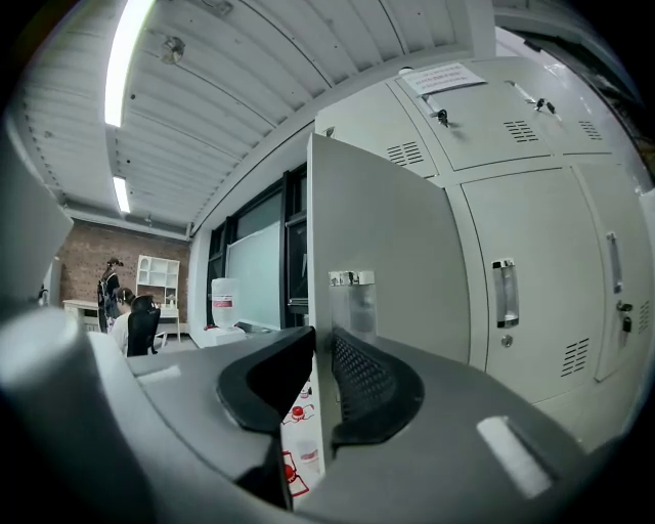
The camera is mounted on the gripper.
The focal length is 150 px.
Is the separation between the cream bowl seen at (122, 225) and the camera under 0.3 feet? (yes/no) cream bowl not found
Please tell me the depth of point (242, 202) as seen from the camera. In feet, please. 7.3 feet
